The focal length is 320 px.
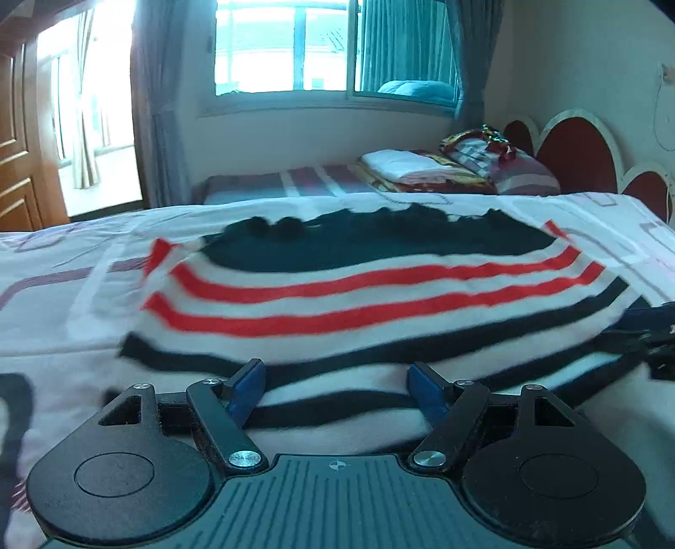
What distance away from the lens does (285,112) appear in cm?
156.9

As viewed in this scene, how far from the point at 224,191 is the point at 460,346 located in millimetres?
1464

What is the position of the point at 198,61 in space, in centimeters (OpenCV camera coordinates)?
(-77.9, -128.2, 125.4)

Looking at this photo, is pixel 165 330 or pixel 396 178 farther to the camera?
pixel 396 178

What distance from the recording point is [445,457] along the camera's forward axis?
2.50 inches

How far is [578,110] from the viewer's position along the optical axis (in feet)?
3.905

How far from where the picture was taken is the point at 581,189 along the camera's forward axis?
4.386ft

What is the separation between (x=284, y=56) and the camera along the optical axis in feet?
4.903

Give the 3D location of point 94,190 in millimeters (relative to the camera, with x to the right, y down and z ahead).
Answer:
(-2575, -1080, 2423)

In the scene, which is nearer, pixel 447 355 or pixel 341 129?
pixel 447 355

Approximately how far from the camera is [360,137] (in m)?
1.762

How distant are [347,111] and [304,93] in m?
0.280

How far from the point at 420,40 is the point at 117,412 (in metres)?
3.621

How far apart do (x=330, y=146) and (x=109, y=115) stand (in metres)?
2.596

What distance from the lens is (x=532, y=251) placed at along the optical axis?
31.0 cm

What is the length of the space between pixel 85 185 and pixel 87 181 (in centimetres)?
5.6

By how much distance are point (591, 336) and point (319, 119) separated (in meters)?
1.824

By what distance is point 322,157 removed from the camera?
69.50 inches

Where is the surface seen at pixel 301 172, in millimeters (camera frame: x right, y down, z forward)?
(-216, -688, 1697)

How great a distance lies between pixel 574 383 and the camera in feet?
0.519

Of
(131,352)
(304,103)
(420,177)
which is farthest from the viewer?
(304,103)

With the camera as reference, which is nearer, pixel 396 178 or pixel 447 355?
pixel 447 355

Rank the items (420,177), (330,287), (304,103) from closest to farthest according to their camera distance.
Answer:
(330,287)
(420,177)
(304,103)
